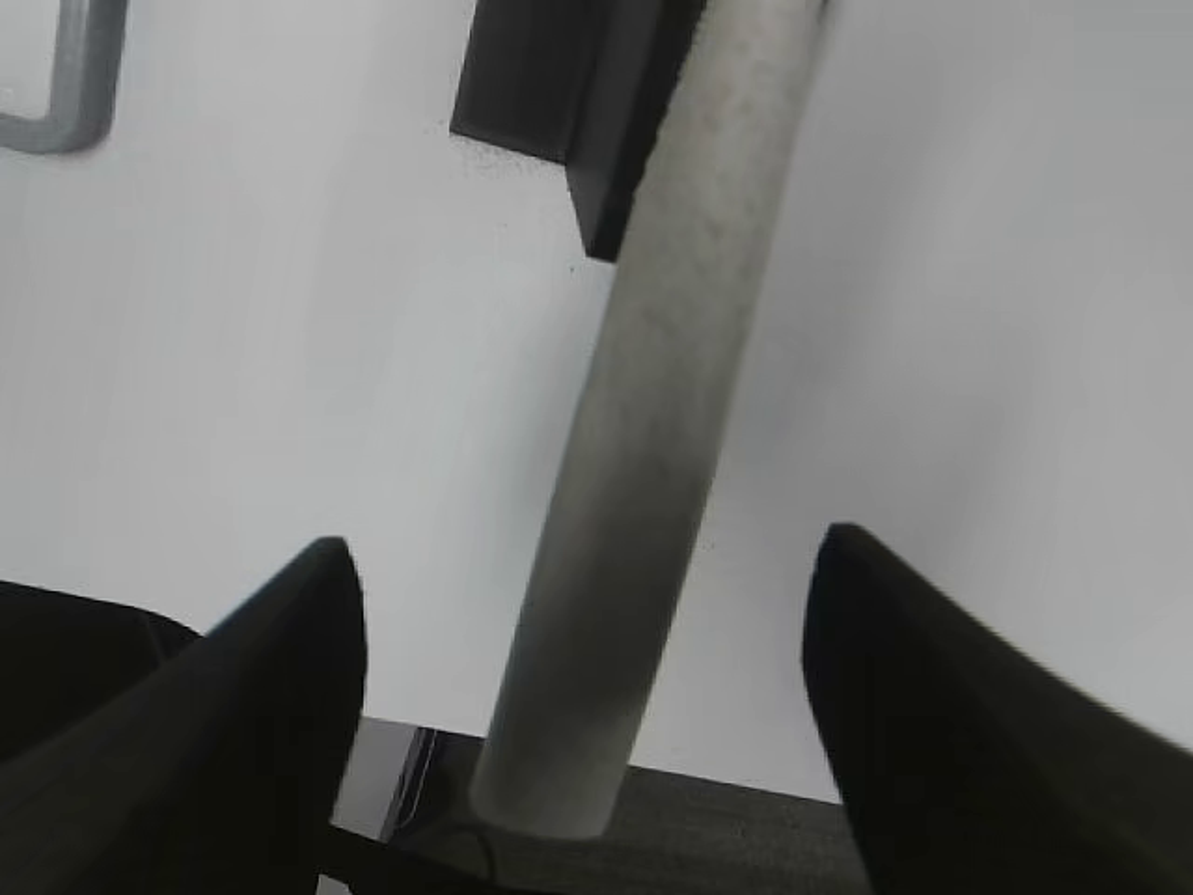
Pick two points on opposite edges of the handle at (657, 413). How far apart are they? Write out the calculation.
Physical span ≈ 1.8 cm
Edge pixels: (582, 392), (722, 431)
Apparent span = √((722 - 582)² + (431 - 392)²) = 145 px
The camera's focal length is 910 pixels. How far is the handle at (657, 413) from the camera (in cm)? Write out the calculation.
Depth = focal length × physical span / apparent span = 910 × 1.8 / 145 = 11.3 cm
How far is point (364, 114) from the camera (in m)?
0.228
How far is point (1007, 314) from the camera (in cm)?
26.1
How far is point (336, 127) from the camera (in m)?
0.229
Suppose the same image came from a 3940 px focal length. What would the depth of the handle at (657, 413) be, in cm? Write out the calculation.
Depth = focal length × physical span / apparent span = 3940 × 1.8 / 145 = 48.9 cm
